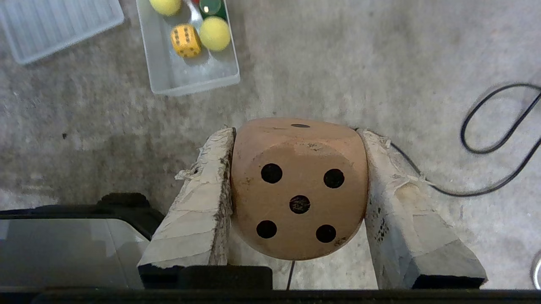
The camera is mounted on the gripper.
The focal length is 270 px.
the surface at (56, 26) depth (from camera): 62.8cm
d(the surface at (410, 76), the surface at (500, 109)): 19.8cm
depth of the surface at (410, 76): 57.7cm
farther-by the surface at (424, 13) vs the surface at (22, 250): 21.1cm
